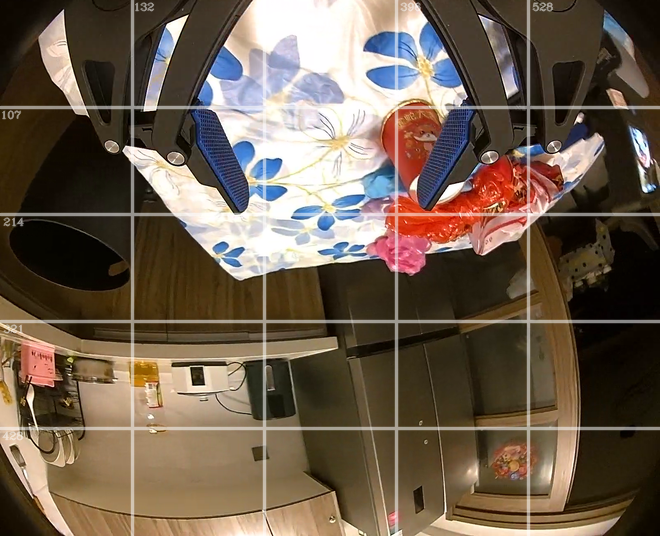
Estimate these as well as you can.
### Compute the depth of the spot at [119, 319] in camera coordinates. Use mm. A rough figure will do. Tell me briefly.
That's 599 millimeters.

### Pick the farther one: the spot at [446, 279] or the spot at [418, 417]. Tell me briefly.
The spot at [446, 279] is deeper.

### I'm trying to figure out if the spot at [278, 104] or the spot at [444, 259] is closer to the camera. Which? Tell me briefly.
The spot at [278, 104] is closest.

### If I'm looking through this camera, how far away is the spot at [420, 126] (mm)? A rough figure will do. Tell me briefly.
It's about 178 millimeters away.

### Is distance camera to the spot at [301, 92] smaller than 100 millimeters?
No

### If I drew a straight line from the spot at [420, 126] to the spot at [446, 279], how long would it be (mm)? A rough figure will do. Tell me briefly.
~1287 millimeters

